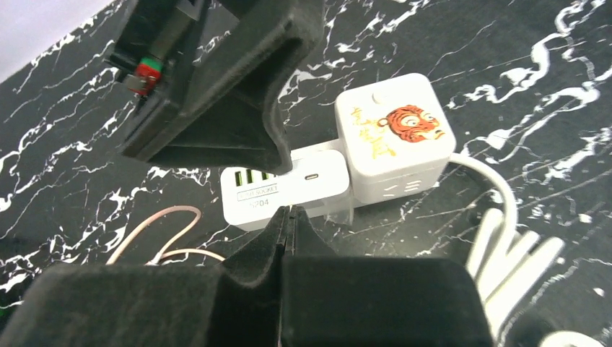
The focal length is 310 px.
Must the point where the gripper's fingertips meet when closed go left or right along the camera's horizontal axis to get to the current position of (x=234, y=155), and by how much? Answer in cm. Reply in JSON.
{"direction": "left", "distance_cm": 2.8}

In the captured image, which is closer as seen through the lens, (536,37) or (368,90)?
(368,90)

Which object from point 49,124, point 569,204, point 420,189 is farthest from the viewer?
point 49,124

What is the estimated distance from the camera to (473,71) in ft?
0.89

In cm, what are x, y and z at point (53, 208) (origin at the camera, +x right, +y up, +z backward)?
(-25.4, -3.2, -31.0)

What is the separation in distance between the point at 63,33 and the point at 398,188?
46.2 centimetres

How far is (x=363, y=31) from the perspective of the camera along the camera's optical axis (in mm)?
304

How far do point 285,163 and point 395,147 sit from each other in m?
0.06

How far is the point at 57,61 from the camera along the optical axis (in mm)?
377

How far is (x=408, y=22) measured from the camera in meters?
0.30

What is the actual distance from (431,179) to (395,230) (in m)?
0.07

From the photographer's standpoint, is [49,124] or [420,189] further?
[49,124]

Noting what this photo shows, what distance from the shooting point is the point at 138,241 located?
0.28 meters

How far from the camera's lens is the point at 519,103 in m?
0.25

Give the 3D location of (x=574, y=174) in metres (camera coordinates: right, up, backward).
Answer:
(0.199, 0.002, -0.230)

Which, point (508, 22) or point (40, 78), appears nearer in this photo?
point (508, 22)

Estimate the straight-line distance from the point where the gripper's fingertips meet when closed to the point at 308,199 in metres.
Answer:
0.04

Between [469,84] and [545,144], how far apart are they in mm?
76

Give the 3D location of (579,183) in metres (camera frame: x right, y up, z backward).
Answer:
(0.201, -0.005, -0.227)

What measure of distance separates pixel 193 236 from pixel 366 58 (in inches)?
8.91

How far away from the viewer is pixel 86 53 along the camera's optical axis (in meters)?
0.37

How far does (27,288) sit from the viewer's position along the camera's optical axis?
0.29m

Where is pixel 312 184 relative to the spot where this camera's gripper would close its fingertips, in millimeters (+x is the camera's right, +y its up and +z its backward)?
(12, 13, -35)

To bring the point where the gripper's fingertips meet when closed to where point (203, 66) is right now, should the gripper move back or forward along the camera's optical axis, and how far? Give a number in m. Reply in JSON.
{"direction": "back", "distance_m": 0.050}

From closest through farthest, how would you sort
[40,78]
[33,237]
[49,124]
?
[33,237] → [49,124] → [40,78]

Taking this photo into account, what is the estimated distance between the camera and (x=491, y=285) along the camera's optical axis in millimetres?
183
